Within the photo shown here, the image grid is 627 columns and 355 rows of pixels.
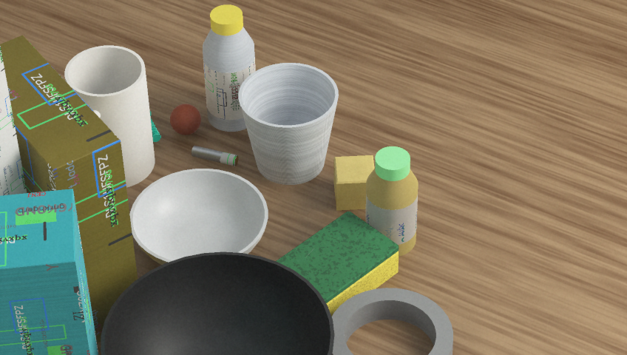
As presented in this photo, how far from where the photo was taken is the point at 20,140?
51.62 inches

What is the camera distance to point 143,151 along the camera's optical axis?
1.545m

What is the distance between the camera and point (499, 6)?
5.745 feet

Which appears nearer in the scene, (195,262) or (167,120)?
(195,262)

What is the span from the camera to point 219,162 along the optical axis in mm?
1577

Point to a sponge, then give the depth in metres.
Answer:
(344, 259), 1.439 metres

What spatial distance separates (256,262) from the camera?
1.382m

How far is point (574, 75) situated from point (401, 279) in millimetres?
331

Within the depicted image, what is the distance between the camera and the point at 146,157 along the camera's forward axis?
1.555 meters

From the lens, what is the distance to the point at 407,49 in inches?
66.94

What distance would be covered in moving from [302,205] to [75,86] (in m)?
0.234

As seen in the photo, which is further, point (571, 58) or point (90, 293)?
point (571, 58)

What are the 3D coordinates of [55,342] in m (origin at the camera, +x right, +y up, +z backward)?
(-0.191, -0.121, -1.239)

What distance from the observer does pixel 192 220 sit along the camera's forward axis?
1519 millimetres

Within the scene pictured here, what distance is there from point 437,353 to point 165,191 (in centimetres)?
30.6

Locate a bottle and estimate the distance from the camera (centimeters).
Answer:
(226,66), 155.8 centimeters

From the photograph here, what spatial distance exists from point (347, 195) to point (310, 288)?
0.182m

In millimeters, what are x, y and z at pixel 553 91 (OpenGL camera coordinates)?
(236, 85, -1650)

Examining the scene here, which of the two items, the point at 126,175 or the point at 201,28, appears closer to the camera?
the point at 126,175
